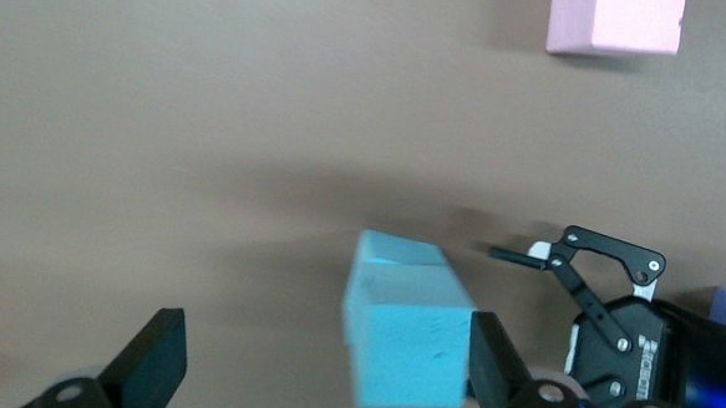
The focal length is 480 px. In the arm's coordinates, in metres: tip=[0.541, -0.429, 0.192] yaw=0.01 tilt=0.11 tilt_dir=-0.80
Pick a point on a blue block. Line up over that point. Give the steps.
Blue block: pixel (407, 307)
Where the gripper would land: (325, 178)
Offset right in the picture ≈ 0.041 m
Offset up in the picture ≈ -0.043 m
Picture right, in the arm's axes = (cos(yaw), sin(yaw)) = (cos(0.01), sin(0.01)) = (1.000, 0.010)
Picture up, in the arm's axes = (-sin(yaw), cos(yaw)) = (-0.010, 1.000)
Move = offset right · picture right + offset up · picture up = 0.041 · (1.000, 0.010) + (-0.043) · (-0.010, 1.000) = (0.041, -0.043) m
Target = tip + move = (0.541, -0.429) + (0.041, -0.043) = (0.582, -0.472) m
Distance to move = √(0.041² + (-0.043)²) = 0.059 m
Lined up already (within 0.02 m)? 0.059 ≥ 0.02, so no
